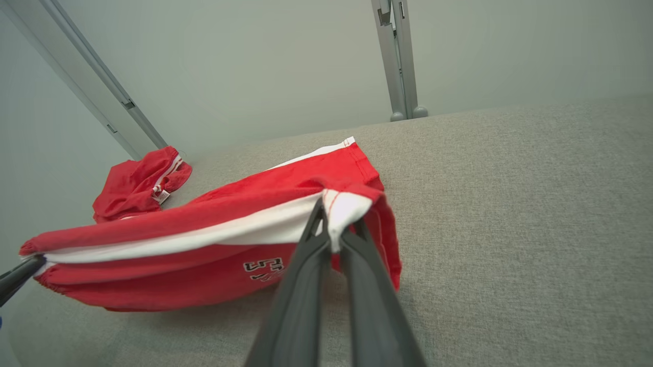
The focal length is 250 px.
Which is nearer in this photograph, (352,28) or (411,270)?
(411,270)

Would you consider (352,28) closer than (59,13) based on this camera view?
Yes

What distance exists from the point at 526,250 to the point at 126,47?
1.00 m

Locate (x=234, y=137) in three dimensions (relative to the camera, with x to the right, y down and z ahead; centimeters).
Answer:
(-30.9, -15.1, 84.8)

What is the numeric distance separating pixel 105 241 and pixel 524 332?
26.8cm

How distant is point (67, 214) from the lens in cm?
65.4

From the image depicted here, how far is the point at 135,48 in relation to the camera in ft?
2.31

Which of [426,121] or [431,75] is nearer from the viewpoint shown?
[426,121]

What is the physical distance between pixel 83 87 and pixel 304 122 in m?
0.69

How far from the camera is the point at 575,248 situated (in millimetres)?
179

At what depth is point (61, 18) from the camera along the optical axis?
0.67 m

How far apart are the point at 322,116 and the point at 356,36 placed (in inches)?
8.97

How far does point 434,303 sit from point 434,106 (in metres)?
0.57

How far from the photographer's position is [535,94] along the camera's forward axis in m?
0.55

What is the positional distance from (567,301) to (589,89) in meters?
0.60

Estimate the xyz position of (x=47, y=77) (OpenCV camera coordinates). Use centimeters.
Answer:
(-78.1, -29.3, 65.7)

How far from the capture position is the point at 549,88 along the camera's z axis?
20.98 inches

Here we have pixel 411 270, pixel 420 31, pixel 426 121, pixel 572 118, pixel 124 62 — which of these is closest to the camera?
pixel 411 270

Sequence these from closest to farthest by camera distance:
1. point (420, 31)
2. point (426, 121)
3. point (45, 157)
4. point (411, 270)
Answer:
point (411, 270)
point (426, 121)
point (420, 31)
point (45, 157)

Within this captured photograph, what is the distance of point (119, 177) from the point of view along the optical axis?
1.411 feet

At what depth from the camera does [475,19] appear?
0.49 m

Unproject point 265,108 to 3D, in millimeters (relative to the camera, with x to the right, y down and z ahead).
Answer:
(-182, -219, 748)

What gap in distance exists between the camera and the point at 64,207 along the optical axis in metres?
0.65
